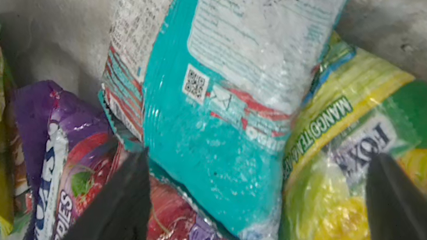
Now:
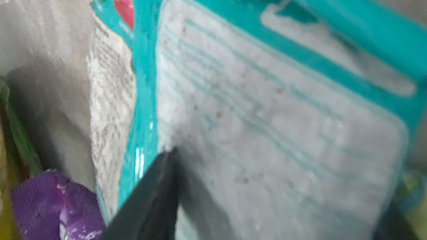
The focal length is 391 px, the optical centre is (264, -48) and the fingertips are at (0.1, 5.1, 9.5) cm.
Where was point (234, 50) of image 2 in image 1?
out of view
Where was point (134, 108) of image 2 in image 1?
out of view
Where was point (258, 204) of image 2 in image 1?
[275, 15]
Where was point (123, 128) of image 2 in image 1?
[160, 11]
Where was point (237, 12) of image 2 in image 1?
out of view
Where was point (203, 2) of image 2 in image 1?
out of view
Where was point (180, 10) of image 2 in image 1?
out of view
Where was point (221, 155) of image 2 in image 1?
out of view
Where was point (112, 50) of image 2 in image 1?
out of view
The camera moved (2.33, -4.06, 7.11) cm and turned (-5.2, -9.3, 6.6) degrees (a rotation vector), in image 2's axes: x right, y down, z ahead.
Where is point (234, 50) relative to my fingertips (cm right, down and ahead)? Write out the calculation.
Match in image 1: out of view, so can't triangulate
Depth ≈ 7.9 cm
Right of the camera ≈ -0.6 cm
Down from the camera ≈ 1.8 cm
From the fingertips = (right, down, depth) − fingertips = (-0.6, 1.8, 7.9) − (0.1, 5.1, 9.5) = (-0.7, -3.3, -1.6) cm
Would the fingertips close on that exact spot? no
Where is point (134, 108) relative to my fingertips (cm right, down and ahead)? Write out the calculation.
Match in image 1: out of view, so can't triangulate
Depth ≈ 11.1 cm
Right of the camera ≈ -3.7 cm
Down from the camera ≈ 4.1 cm
From the fingertips = (right, down, depth) − fingertips = (-3.7, 4.1, 11.1) − (0.1, 5.1, 9.5) = (-3.8, -1.0, 1.6) cm
Would the fingertips close on that exact spot? no
